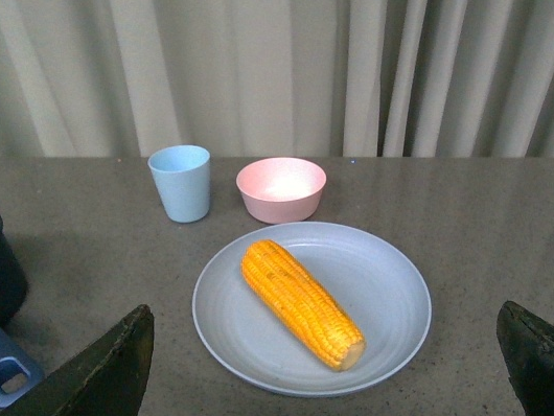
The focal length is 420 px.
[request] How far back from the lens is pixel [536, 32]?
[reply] 0.611 metres
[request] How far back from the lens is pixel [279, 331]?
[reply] 0.385 metres
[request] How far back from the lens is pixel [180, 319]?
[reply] 0.411 metres
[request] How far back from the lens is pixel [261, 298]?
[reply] 0.419 metres
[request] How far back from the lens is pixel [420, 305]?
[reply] 0.385 metres
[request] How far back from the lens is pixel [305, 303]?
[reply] 0.360 metres
